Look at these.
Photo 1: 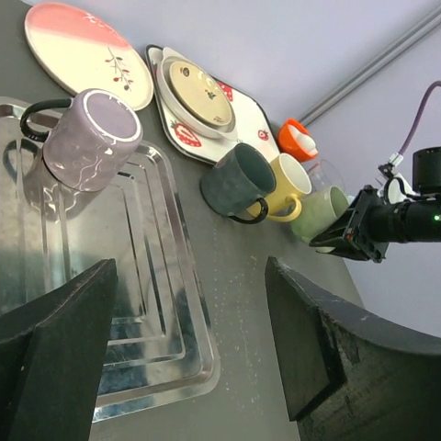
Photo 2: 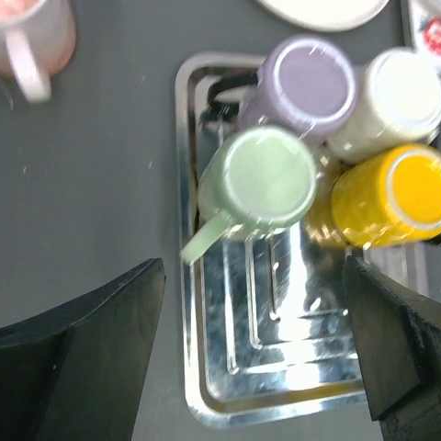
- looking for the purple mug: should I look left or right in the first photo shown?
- Left
